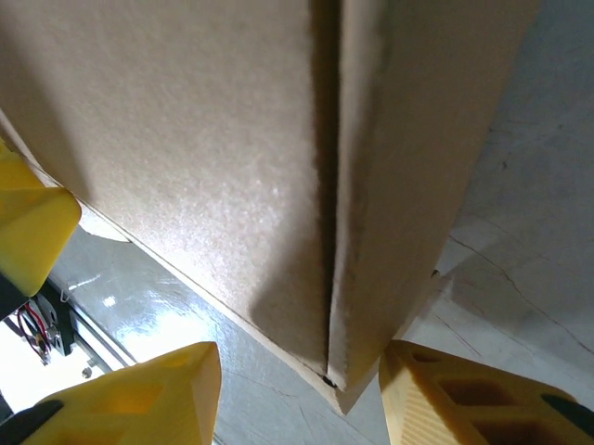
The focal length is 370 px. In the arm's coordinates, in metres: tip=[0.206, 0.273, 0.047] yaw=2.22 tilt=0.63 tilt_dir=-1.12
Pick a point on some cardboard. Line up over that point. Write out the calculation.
Cardboard: pixel (357, 204)
Where the gripper would land: (298, 361)
Error right in the image: about 0.024 m
Error up in the image: about 0.050 m
Image right, in the arm's axes = (cos(yaw), sin(yaw)) = (cos(2.22), sin(2.22)) = (-0.605, 0.797)
Image up, in the arm's axes = (-sin(yaw), cos(yaw)) = (-0.797, -0.605)
Move = error right * image right + error up * image up = 0.024 * (-0.605, 0.797) + 0.050 * (-0.797, -0.605) = (-0.054, -0.011) m
New position = tip + move = (0.206, 0.273) + (-0.054, -0.011) = (0.152, 0.262) m
Length of the move = sqrt((-0.054)^2 + (-0.011)^2) = 0.055 m
Lined up before moving (within 0.02 m)? 0.055 >= 0.02, so no
